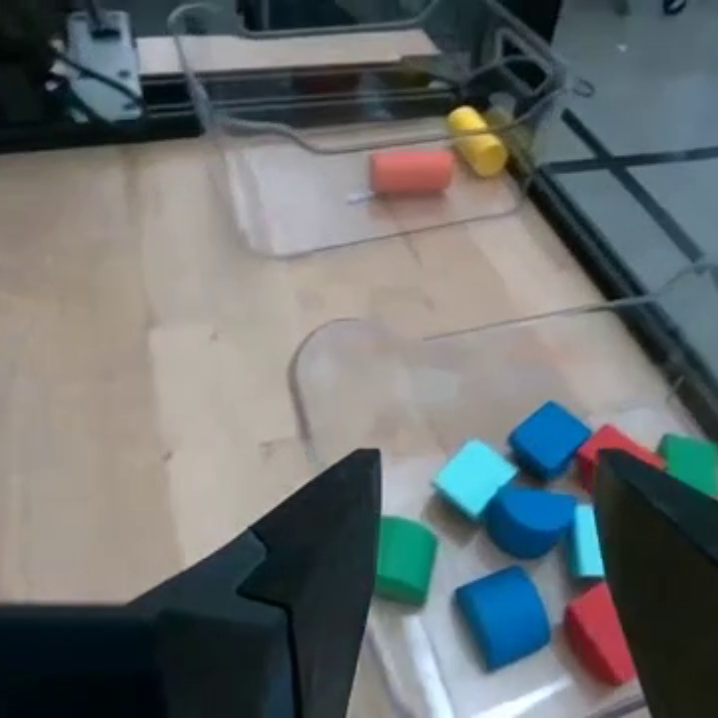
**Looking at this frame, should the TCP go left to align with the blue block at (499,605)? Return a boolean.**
false

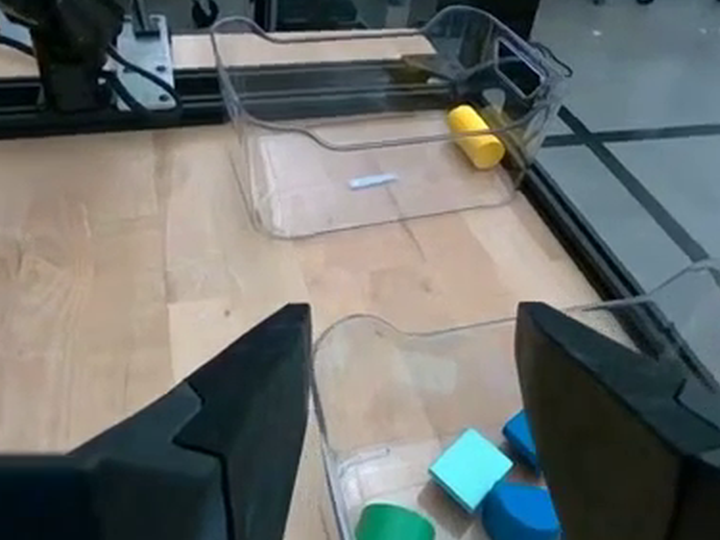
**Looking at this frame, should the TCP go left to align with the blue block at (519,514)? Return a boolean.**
false

